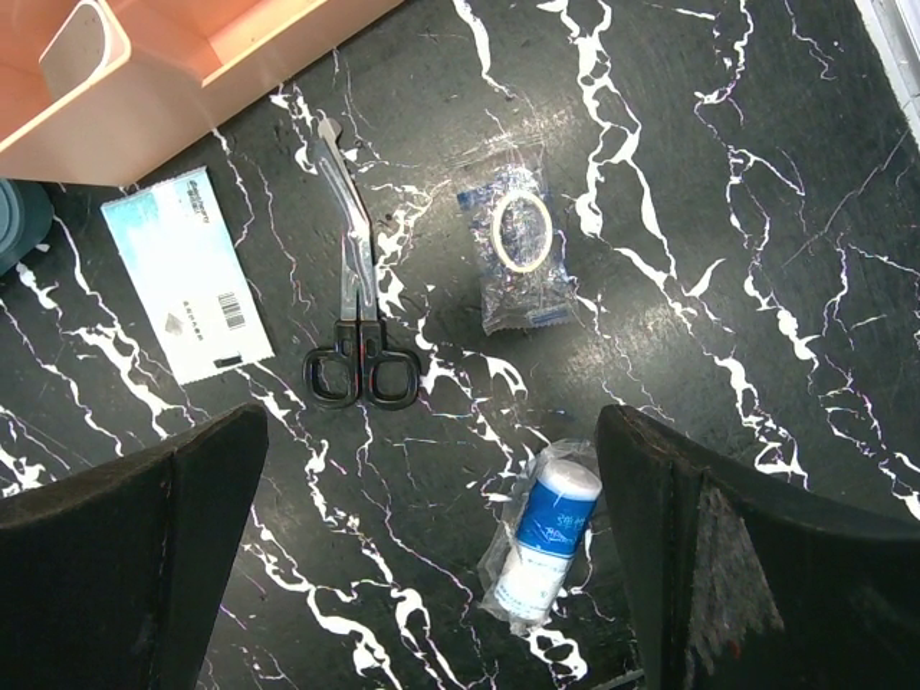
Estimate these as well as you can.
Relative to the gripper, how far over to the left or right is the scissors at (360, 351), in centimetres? left: 4.2 centimetres
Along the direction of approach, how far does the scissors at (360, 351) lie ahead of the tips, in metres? 0.105 metres
